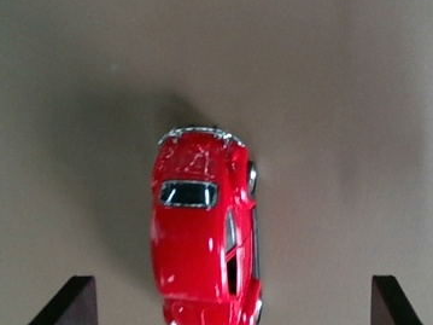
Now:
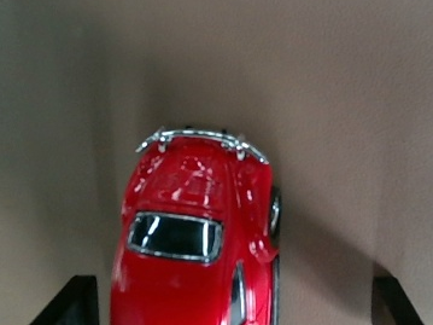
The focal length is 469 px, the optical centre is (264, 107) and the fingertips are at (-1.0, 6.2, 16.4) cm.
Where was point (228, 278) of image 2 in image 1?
[222, 218]
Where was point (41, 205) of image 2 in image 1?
[91, 187]
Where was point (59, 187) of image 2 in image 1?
[104, 173]
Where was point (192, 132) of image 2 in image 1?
[192, 129]
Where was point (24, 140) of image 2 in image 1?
[78, 142]
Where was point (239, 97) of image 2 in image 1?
[225, 103]
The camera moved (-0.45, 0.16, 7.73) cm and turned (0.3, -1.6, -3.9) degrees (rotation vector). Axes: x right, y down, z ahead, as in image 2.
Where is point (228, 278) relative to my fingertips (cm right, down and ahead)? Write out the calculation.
Match in image 1: (222, 218)
Lens distortion: small
With the camera's turn undone = (222, 218) rotated by (-0.3, 1.6, 3.9) degrees = (228, 218)
Disparity in y = 218 - 278 = -60 px
Pixels from centre = 218 - 107 = 111 px
Depth = (focal length * move down - pixels from centre * move ahead) / disparity = (469 * 0.16 - 111 * 7.73) / (-60) = (75.04 - 858.03) / (-60) = -782.99 / (-60) = 13.0 cm
Right of the camera = (x - centre x) * depth / focal length = (228 - 264) * 13.0 / 469 = -1.0 cm
Down from the camera = (y - centre y) * depth / focal length = (278 - 107) * 13.0 / 469 = 4.7 cm
From the fingertips = (right, down, depth) - fingertips = (-1.0, 4.7, 13.0) - (-1.0, 6.2, 16.4) = (0.0, -1.5, -3.4) cm
Between the fingers? maybe
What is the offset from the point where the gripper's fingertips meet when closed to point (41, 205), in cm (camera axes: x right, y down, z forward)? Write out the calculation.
Match in image 1: (91, 187)
Lens distortion: small
With the camera's turn undone = (91, 187) rotated by (-0.3, 1.6, 3.9) degrees = (101, 177)
Disparity in x = 101 - 41 = 60 px
Pixels from centre = 101 - 264 = -163 px
Depth = (focal length * move right - pixels from centre * move ahead) / disparity = (469 * (-0.45) - (-163) * 7.73) / 60 = (-211.05 - (-1259.99)) / 60 = 1048.94 / 60 = 17.5 cm
Right of the camera = (x - centre x) * depth / focal length = (41 - 264) * 17.5 / 469 = -8.3 cm
Down from the camera = (y - centre y) * depth / focal length = (205 - 107) * 17.5 / 469 = 3.7 cm
From the fingertips = (right, down, depth) - fingertips = (-8.3, 3.7, 17.5) - (-1.0, 6.2, 16.4) = (-7.3, -2.5, 1.1) cm
Between the fingers? no
